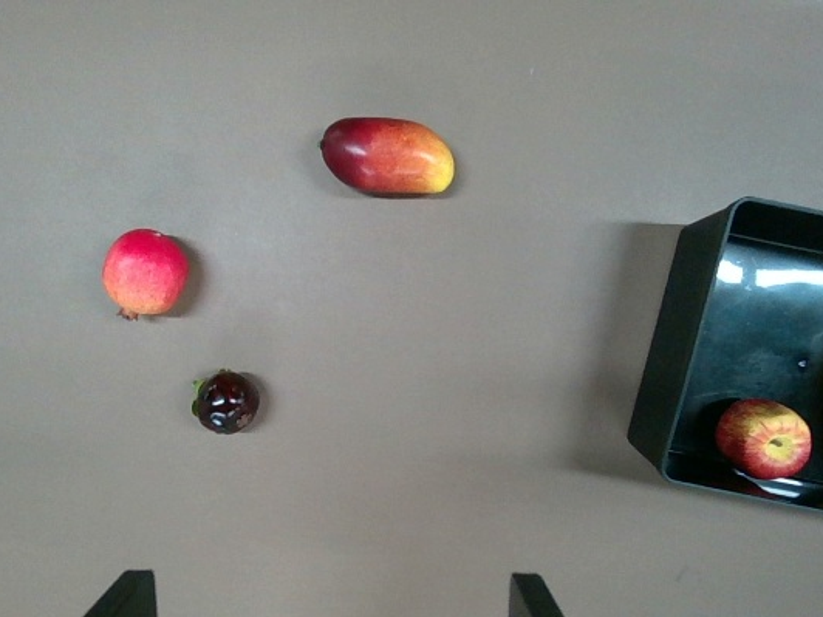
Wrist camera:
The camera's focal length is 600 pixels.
Question: Horizontally in the photo, is the path from the box near (x=758, y=316) to the red-yellow fruit near (x=376, y=155) to the right or to the left?
Answer: Left.

Question: What vertical direction in the picture is the box near (x=758, y=316) from the red-yellow fruit near (x=376, y=155), up or down?
Answer: Down.

Question: Going by the image alone, is the apple near (x=764, y=439) on the right or the left of the red-yellow fruit near (x=376, y=155)?
Answer: Right.

Question: Does the red-yellow fruit near (x=376, y=155) measure under 0.1 metres across?
Answer: Yes.

